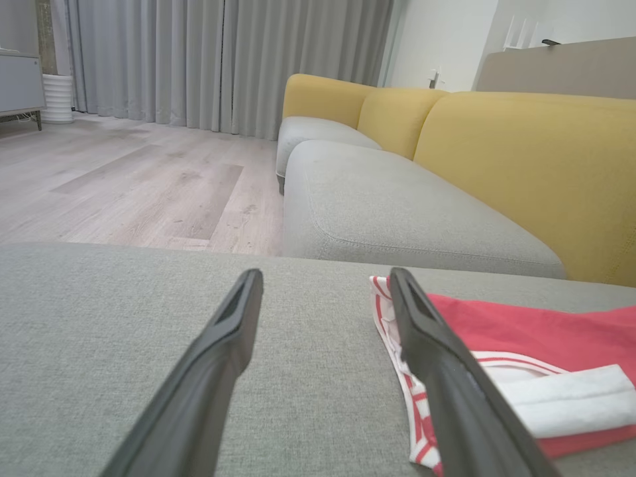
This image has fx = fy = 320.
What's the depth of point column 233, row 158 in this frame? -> 2.44 m
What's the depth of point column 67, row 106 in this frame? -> 2.57 m
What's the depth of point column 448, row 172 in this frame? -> 1.25 m
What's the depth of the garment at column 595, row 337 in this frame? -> 0.25 m
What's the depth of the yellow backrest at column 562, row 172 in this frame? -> 0.75 m
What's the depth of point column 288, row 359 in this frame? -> 0.22 m
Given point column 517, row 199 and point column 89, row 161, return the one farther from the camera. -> point column 89, row 161
